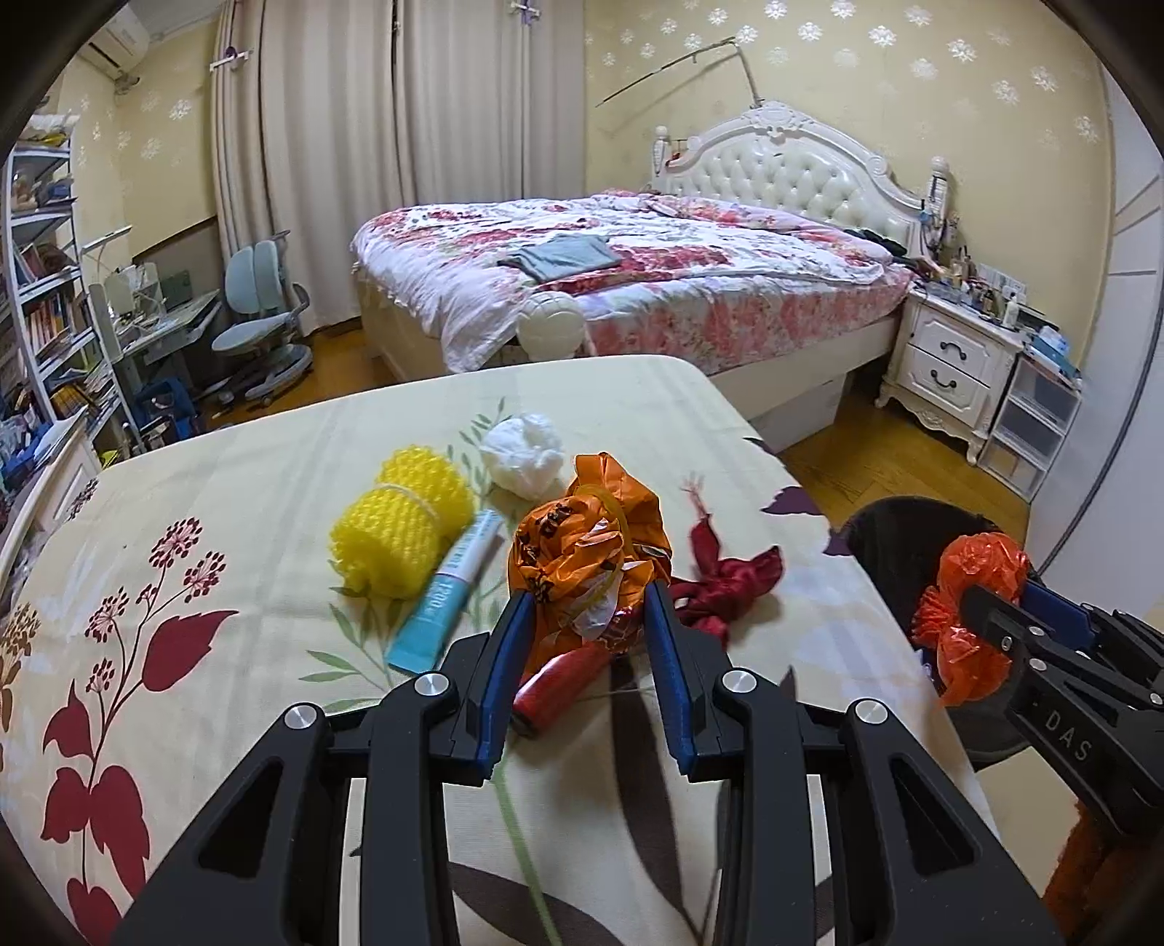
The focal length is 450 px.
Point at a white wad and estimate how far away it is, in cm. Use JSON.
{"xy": [525, 455], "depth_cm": 23.7}
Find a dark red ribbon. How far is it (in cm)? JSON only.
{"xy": [727, 583], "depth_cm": 18.9}
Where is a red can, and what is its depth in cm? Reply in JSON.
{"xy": [561, 688], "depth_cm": 15.3}
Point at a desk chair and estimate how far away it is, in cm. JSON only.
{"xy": [257, 327], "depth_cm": 167.6}
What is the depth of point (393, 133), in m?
1.858
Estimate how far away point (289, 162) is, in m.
1.593
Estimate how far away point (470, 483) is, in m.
0.270
